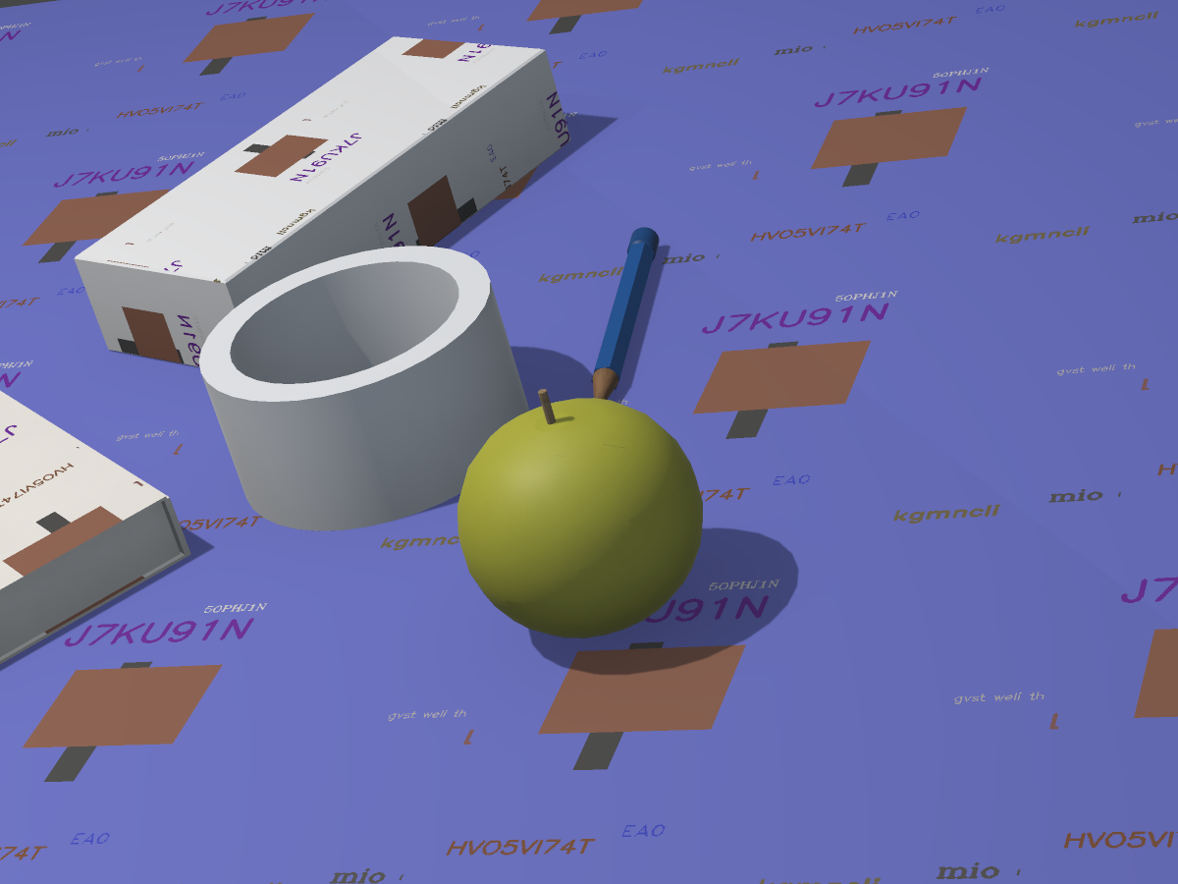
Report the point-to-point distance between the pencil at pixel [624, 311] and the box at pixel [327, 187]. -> Approximately 0.137 m
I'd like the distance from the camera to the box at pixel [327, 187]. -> Approximately 1.103 m
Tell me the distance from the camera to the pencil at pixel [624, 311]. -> Approximately 1.029 m
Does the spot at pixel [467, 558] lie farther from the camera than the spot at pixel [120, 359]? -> No
